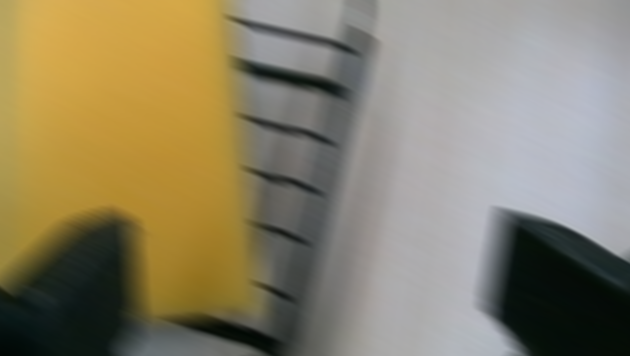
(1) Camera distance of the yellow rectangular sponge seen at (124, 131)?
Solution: Around 0.13 metres.
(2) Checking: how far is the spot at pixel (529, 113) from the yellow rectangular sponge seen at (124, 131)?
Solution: Around 0.16 metres.
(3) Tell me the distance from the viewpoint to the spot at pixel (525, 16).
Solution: Around 0.21 metres.
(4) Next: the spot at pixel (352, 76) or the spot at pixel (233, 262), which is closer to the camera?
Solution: The spot at pixel (233, 262).
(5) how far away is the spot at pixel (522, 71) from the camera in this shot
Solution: Around 0.21 metres.
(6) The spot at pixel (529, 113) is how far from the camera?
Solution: Around 0.20 metres.
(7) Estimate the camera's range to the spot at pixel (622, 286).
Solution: Around 0.07 metres.
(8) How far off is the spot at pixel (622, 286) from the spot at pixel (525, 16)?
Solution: Around 0.17 metres.
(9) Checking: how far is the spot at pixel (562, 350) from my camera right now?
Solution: Around 0.08 metres.
